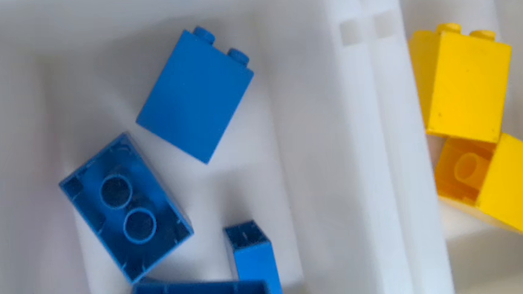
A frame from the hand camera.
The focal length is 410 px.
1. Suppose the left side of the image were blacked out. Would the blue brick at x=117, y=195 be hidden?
yes
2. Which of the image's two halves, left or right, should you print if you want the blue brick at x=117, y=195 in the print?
left
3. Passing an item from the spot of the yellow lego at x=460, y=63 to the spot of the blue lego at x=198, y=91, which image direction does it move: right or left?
left
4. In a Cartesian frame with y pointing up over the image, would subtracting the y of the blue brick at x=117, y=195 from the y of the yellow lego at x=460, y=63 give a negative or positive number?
positive
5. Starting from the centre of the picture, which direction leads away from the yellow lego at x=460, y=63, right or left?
left
